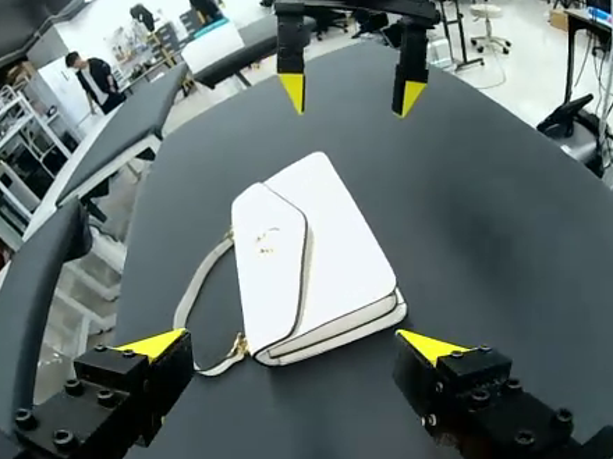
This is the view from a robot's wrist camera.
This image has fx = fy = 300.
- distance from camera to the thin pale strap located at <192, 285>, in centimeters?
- It's 35.2 cm away.
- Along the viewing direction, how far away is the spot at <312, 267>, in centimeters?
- Approximately 24.5 cm.
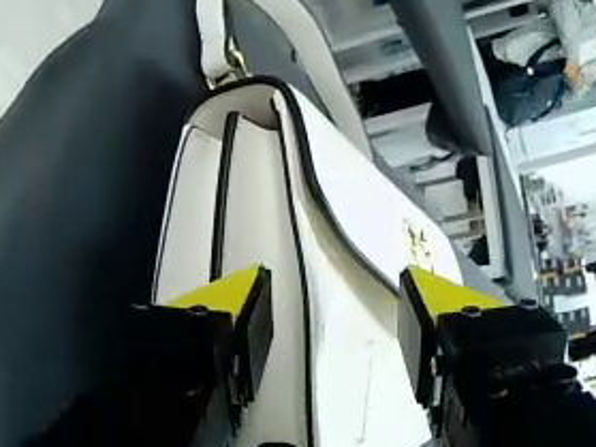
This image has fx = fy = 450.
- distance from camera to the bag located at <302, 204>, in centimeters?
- It's 12.9 cm away.
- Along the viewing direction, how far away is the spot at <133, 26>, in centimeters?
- Approximately 15.6 cm.
